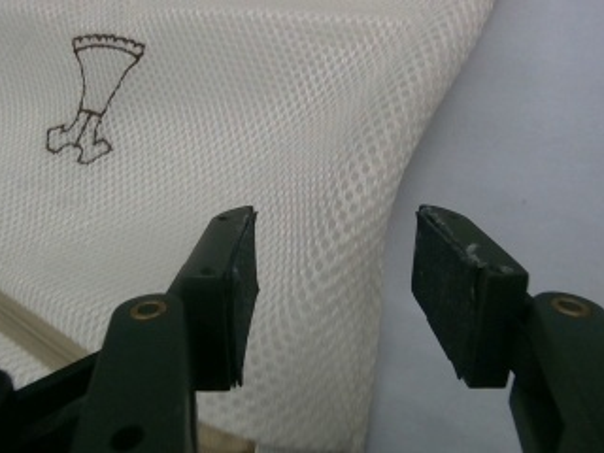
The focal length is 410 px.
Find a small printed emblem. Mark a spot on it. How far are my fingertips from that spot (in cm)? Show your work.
Where the fingertips would meet: at (344, 250), depth: about 11.2 cm
Small printed emblem: at (108, 53), depth: about 22.2 cm
Ahead = object depth - fingertip depth = 22.2 - 11.2 = 11.0 cm
Right of the fingertips: about -12.0 cm
Down from the fingertips: about -10.0 cm
Straight-line distance = sqrt(ahead^2 + right^2 + down^2) = sqrt(11.0^2 + (-12.0)^2 + (-10.0)^2) = 19.1 cm
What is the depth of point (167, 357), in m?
0.059
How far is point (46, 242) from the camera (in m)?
0.206
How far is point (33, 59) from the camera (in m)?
0.237
